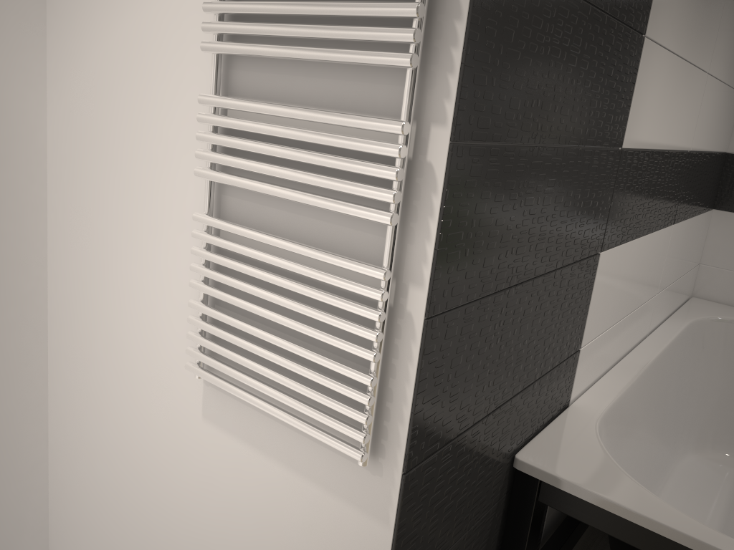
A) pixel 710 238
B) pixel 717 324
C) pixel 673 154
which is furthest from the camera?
pixel 710 238

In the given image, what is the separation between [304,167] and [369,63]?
9.6 inches

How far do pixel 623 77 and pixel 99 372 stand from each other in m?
1.50

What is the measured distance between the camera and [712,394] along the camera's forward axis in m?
2.95

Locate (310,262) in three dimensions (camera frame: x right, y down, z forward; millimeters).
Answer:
(-102, 15, 1146)

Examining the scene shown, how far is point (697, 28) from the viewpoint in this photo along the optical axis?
2.00 m

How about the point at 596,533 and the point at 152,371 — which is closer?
the point at 152,371

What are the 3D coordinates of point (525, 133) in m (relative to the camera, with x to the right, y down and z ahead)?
(0.28, -0.22, 1.15)

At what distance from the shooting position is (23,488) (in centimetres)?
183

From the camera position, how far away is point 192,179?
1.32 metres

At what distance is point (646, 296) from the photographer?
2329 mm

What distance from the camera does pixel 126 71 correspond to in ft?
4.63

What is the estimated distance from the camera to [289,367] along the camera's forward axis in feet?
3.74

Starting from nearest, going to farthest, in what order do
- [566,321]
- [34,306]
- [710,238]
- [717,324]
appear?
[566,321] → [34,306] → [717,324] → [710,238]

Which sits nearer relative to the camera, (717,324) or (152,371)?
(152,371)

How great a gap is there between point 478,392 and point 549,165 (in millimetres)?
475

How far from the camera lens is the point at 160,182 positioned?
1.39 m

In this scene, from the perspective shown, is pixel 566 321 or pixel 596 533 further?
pixel 596 533

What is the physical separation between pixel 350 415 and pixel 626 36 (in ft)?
3.52

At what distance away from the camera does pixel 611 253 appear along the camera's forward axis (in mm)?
1808

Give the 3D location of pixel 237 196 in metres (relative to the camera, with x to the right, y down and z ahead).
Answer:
(-0.25, -0.11, 1.24)

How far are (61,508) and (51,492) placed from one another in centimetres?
6

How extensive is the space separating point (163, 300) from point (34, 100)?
649 millimetres
